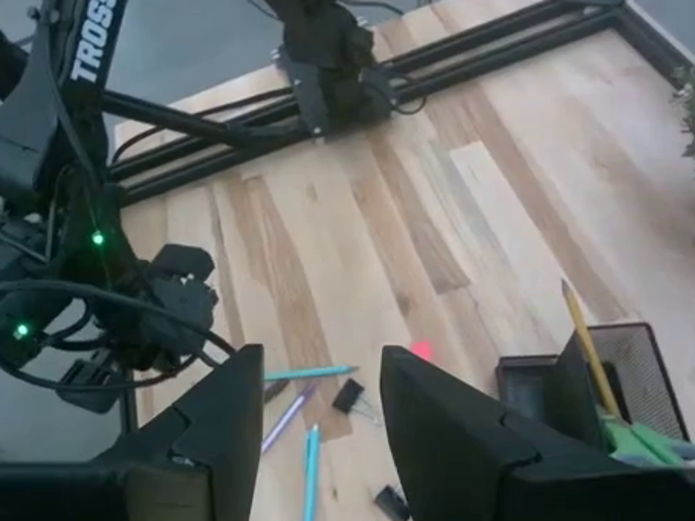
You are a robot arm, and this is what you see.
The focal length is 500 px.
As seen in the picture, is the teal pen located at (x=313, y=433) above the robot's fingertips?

no

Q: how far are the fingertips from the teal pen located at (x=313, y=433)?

42.3 centimeters

